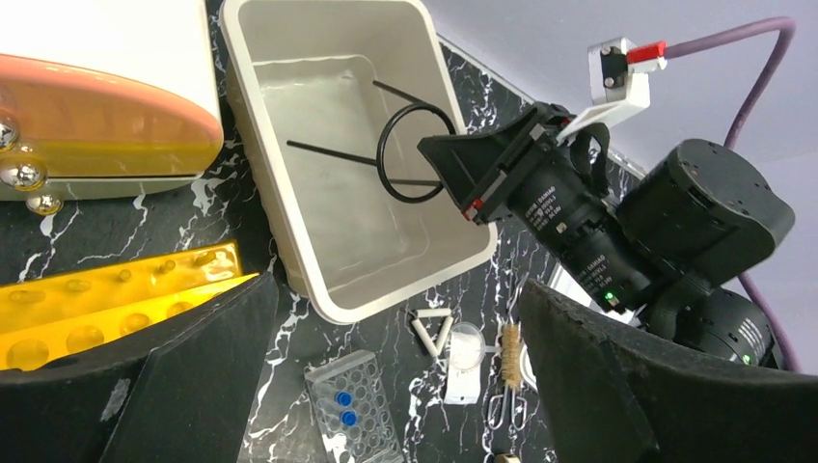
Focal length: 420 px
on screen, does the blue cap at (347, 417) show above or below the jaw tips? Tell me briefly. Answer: In the camera image, the blue cap at (347, 417) is below the jaw tips.
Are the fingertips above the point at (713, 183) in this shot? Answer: No.
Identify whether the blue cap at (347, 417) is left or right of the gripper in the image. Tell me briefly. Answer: Left, judging by the image.
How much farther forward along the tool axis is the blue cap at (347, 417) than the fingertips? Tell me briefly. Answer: Close to 1.6 in.
